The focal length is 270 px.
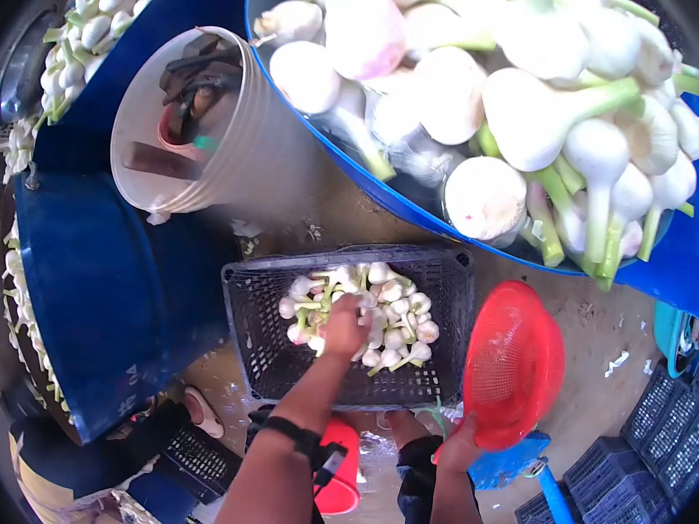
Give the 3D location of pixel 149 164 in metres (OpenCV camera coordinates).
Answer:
(-0.189, -0.093, 0.188)

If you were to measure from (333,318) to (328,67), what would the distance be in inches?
15.29

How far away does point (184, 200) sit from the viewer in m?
0.301

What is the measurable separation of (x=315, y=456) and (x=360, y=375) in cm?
30.3

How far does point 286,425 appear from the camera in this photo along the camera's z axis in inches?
11.10

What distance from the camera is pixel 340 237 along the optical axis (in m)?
0.670

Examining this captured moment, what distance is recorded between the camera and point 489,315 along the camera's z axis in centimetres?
36.7

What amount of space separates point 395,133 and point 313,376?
0.337 m

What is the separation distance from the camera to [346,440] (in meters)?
0.648

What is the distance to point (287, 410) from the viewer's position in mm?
299

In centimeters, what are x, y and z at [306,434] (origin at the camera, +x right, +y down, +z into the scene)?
(-5.3, 21.3, 27.9)

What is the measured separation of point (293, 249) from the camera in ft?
2.238

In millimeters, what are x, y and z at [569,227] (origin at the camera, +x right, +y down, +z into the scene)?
(168, -27, 152)

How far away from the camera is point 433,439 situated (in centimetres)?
49.5

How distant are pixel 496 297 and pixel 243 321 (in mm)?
454

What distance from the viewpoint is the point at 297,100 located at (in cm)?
16.1

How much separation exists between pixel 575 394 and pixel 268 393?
1.064 metres
